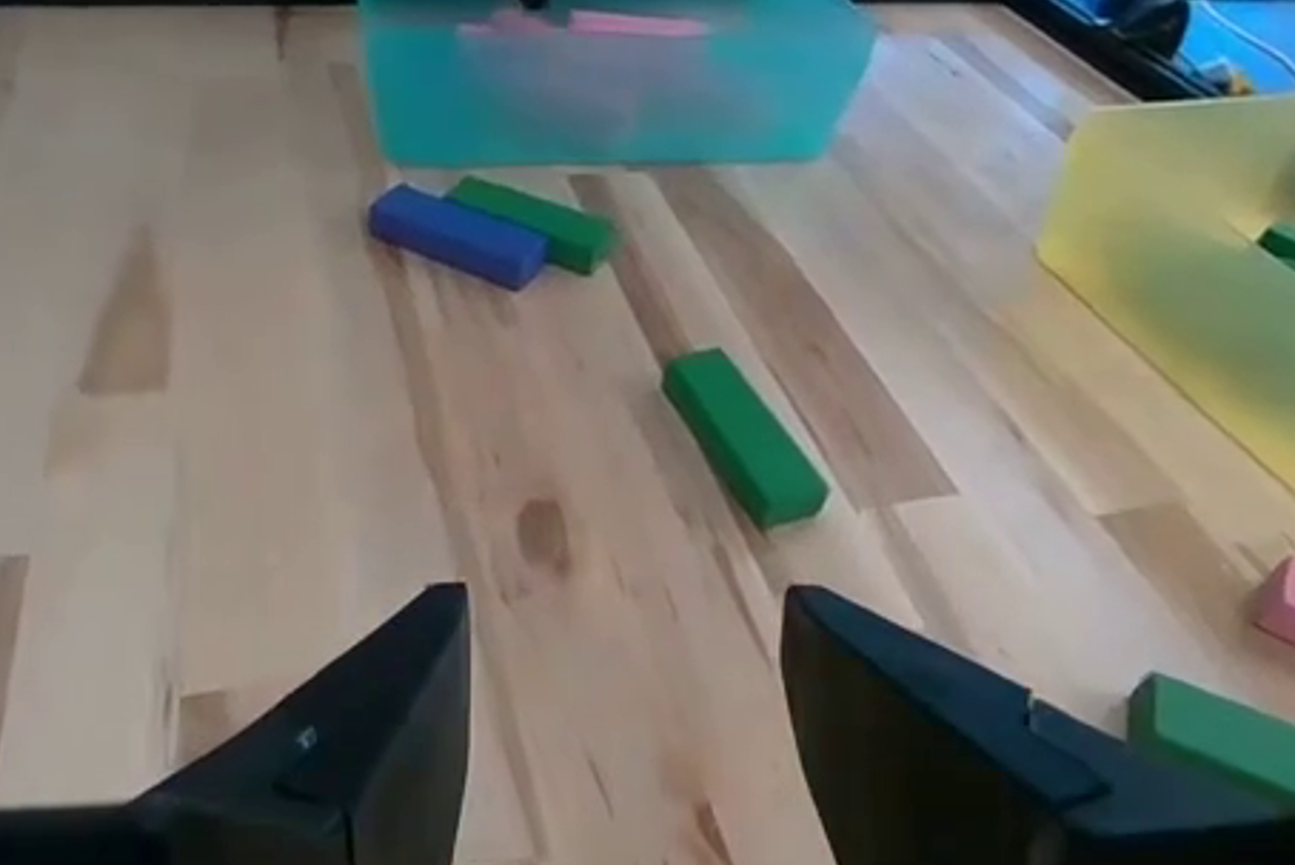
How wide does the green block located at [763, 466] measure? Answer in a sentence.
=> That'd be about 0.029 m.
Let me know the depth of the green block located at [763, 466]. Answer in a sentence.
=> The depth is 0.312 m.
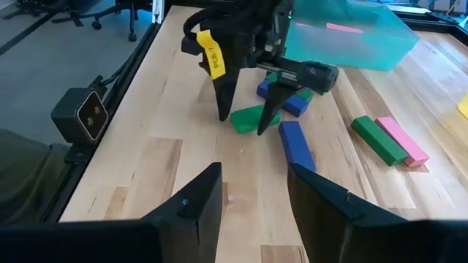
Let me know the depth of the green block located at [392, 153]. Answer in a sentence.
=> The depth is 0.291 m.
